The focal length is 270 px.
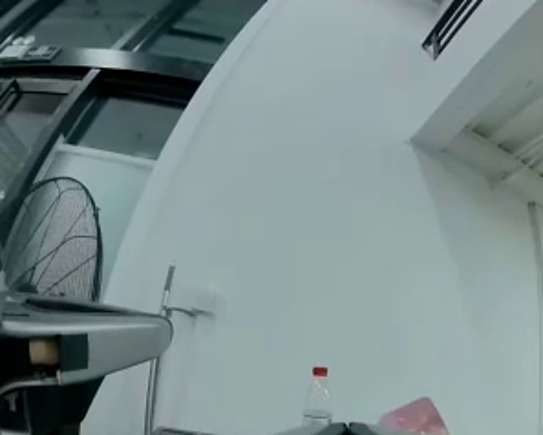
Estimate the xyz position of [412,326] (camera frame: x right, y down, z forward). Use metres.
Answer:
(0.611, 0.468, 1.031)

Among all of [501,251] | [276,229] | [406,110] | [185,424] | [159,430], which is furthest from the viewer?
[406,110]

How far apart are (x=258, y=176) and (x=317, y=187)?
0.27m

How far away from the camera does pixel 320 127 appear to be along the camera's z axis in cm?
144.6

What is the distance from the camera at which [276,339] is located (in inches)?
38.10

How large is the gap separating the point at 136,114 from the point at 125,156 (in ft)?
1.25

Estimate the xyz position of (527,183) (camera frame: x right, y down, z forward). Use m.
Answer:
(1.826, -0.377, 1.513)

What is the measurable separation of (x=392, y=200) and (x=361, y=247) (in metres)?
0.34

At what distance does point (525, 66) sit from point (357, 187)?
986 mm

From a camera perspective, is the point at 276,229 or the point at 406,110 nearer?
the point at 276,229

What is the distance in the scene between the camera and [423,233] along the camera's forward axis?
125.5cm

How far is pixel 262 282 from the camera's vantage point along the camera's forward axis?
105.9 centimetres

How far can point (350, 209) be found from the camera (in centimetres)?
125.2

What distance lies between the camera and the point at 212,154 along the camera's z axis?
1.29 m

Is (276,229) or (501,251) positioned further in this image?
(501,251)

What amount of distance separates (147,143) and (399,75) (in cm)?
170.0

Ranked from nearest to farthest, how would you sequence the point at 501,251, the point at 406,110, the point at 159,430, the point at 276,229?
the point at 159,430 → the point at 276,229 → the point at 501,251 → the point at 406,110

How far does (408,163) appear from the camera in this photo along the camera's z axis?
4.731 feet

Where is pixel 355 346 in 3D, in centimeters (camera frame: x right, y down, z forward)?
(32.1, 51.0, 97.4)

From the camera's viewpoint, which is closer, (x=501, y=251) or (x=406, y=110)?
(x=501, y=251)

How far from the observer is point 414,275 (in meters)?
1.15

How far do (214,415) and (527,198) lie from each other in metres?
2.44

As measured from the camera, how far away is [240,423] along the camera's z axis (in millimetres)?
820
